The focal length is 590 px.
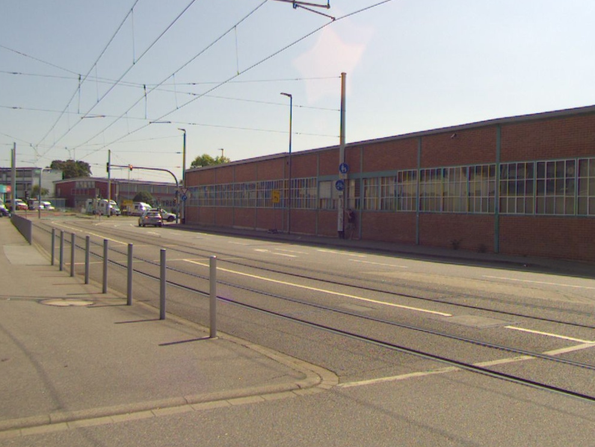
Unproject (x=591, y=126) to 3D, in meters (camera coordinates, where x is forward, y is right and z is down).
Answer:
(21.06, 10.23, -3.27)

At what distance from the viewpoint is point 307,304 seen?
9333 mm

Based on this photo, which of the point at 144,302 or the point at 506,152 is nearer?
the point at 144,302

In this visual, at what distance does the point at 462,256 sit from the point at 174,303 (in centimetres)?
1553

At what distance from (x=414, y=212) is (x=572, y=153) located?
8.55m

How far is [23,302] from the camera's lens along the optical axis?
8.22 meters

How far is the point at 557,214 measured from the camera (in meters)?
22.1

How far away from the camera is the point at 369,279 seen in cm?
1255

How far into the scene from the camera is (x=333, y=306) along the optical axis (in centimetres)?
903

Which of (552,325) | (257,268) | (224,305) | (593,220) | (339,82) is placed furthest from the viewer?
(339,82)

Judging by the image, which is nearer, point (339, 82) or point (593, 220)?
point (593, 220)

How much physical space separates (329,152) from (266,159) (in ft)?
30.4

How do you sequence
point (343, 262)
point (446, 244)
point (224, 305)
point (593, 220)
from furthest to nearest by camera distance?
point (446, 244), point (593, 220), point (343, 262), point (224, 305)

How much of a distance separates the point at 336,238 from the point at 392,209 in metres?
3.28

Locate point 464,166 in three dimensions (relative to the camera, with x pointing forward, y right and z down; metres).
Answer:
(25.89, 7.17, -2.37)

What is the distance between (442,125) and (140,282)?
1889 centimetres

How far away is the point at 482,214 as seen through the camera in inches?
983

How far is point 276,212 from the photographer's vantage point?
4276cm

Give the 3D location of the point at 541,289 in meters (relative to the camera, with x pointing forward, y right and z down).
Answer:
(11.52, 4.62, 1.20)

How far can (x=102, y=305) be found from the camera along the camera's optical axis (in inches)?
337

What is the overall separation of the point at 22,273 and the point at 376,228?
22407 mm

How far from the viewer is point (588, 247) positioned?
2121 centimetres

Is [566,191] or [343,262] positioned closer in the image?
[343,262]
